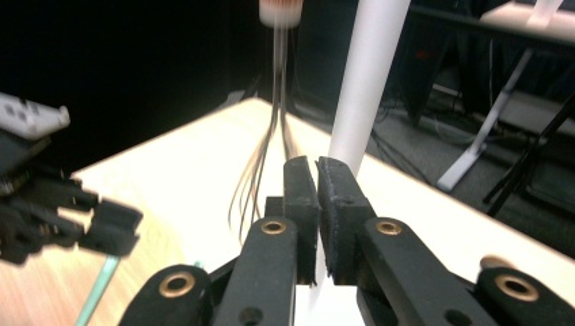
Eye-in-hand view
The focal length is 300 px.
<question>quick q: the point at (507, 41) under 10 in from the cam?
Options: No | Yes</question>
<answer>No</answer>
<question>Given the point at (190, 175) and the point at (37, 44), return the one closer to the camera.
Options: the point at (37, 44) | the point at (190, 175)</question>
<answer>the point at (190, 175)</answer>
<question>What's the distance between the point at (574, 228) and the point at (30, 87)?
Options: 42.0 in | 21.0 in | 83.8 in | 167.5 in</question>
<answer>83.8 in</answer>
